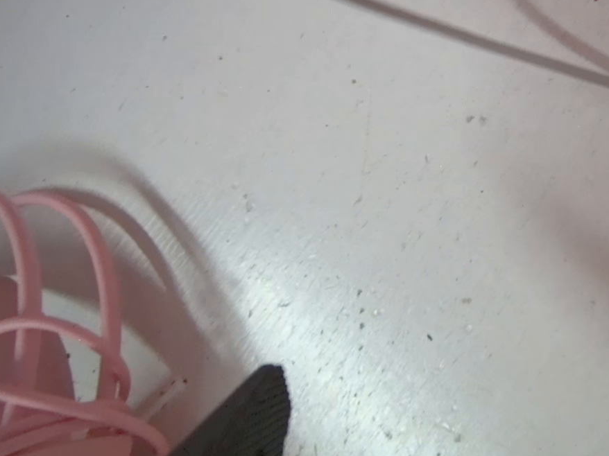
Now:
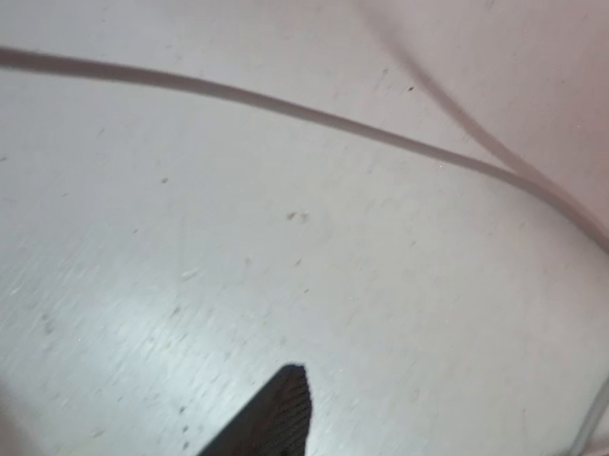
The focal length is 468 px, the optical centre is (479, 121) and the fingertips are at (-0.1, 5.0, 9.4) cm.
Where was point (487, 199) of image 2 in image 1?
out of view
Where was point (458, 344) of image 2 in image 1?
out of view
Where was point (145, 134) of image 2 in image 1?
[338, 39]
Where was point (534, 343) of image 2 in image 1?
out of view
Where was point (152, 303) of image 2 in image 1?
[338, 192]
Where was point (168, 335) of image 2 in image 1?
[350, 222]
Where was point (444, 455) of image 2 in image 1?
out of view
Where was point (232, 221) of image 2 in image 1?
[413, 121]
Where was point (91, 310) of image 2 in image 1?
[284, 193]
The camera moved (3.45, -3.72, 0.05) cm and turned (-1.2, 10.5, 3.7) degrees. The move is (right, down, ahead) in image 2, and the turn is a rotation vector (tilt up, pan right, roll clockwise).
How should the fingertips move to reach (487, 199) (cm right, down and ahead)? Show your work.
Same point in image 1: out of view, so can't triangulate
Estimated depth ≈ 17.3 cm
Right of the camera ≈ 0.3 cm
Down from the camera ≈ 2.7 cm
Offset = (right, down, depth) - fingertips = (0.3, 2.7, 17.3) - (-0.1, 5.0, 9.4) = (0.4, -2.3, 7.9) cm
Is that point where the fingertips would close? no
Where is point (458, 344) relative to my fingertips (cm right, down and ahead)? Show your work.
Same point in image 1: out of view, so can't triangulate
Estimated depth ≈ 16.8 cm
Right of the camera ≈ -0.7 cm
Down from the camera ≈ 7.5 cm
Offset = (right, down, depth) - fingertips = (-0.7, 7.5, 16.8) - (-0.1, 5.0, 9.4) = (-0.6, 2.5, 7.4) cm
Is that point where the fingertips would close? no
